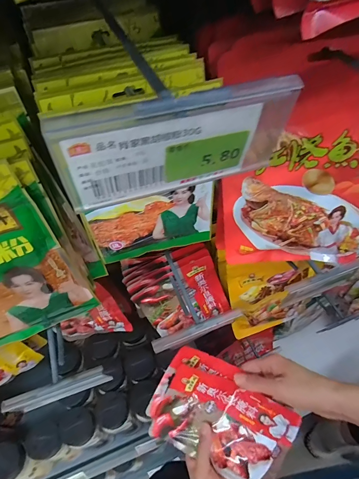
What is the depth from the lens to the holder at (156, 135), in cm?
12.5
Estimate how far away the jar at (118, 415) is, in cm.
53.7
